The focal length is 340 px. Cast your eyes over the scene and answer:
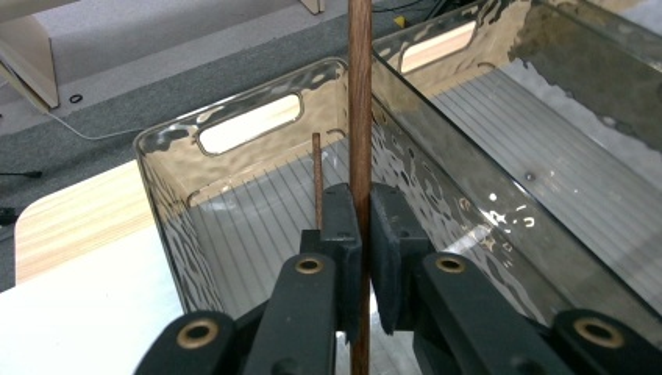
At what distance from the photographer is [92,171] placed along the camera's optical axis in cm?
120.4

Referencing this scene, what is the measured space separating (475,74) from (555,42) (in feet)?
0.229

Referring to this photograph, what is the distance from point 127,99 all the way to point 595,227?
1597 mm

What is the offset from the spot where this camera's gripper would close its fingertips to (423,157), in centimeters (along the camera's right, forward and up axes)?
(4.6, 8.8, 2.6)

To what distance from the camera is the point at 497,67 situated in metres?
0.344

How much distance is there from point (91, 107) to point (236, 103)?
1.493 m

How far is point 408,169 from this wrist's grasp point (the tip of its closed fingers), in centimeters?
12.1

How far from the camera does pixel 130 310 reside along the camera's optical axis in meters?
0.231

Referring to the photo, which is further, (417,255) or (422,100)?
(422,100)

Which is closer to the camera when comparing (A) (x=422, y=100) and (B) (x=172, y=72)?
(A) (x=422, y=100)

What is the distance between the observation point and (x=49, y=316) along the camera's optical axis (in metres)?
0.233

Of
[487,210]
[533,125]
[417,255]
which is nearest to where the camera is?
[417,255]

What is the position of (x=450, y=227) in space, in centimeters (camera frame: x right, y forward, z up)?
(7.4, 21.0, -2.4)

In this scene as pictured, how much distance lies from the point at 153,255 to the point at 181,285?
0.110 metres

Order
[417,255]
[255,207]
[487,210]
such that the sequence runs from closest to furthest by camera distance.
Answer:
[417,255] → [487,210] → [255,207]

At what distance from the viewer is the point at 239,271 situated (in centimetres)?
24.0

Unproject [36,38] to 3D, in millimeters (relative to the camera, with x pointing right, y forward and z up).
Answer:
(-1342, 1537, 684)

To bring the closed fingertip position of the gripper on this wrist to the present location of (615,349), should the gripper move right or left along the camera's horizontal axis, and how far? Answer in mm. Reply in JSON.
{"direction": "right", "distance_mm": 34}

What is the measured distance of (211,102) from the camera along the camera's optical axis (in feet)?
4.449

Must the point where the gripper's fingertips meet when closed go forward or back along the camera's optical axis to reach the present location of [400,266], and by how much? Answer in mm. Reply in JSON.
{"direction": "back", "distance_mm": 38}

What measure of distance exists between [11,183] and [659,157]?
1659mm

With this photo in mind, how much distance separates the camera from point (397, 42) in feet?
0.879

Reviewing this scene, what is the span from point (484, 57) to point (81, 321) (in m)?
0.408

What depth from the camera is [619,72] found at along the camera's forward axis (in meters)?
0.253

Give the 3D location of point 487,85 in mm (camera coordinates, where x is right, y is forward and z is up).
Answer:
(155, 332, 101)

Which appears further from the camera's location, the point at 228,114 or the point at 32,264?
the point at 32,264

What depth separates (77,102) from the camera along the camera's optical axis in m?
1.399
